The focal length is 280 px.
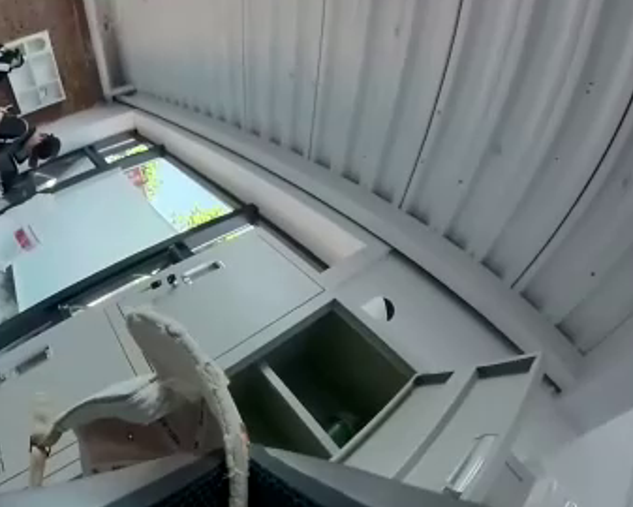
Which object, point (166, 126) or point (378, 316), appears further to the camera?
point (166, 126)

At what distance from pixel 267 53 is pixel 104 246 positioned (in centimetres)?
184.8

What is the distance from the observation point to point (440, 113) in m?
1.346

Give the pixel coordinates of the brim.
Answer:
(181,361)

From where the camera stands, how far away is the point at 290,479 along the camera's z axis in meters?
0.070

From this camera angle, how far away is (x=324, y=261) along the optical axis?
1.877m

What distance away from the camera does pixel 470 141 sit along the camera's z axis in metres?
1.309

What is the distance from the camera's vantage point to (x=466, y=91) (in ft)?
4.002

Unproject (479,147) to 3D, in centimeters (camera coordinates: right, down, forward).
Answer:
(76.0, -49.7, 129.1)

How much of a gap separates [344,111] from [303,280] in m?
1.392

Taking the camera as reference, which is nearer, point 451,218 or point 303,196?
point 451,218

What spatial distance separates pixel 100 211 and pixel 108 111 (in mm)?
2270

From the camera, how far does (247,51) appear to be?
197.7cm

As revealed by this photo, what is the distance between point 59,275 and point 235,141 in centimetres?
170.5

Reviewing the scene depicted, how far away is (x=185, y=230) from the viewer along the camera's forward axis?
2026mm

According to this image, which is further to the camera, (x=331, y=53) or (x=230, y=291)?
(x=331, y=53)

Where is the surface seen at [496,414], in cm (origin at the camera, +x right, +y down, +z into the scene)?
(24.6, 19.2, 32.1)

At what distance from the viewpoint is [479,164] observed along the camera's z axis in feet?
4.355
